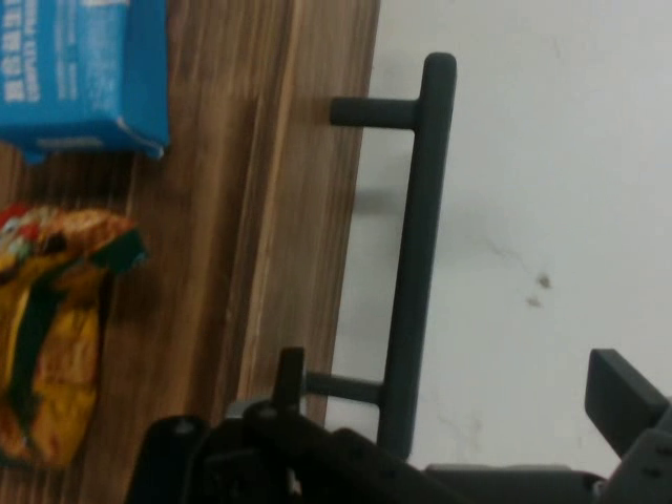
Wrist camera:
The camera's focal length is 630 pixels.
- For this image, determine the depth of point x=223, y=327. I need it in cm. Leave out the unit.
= 22.8
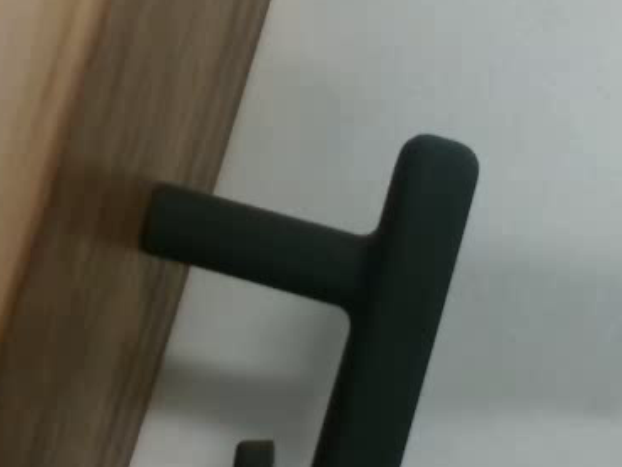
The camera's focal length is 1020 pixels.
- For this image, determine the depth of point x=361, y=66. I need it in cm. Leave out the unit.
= 27.0
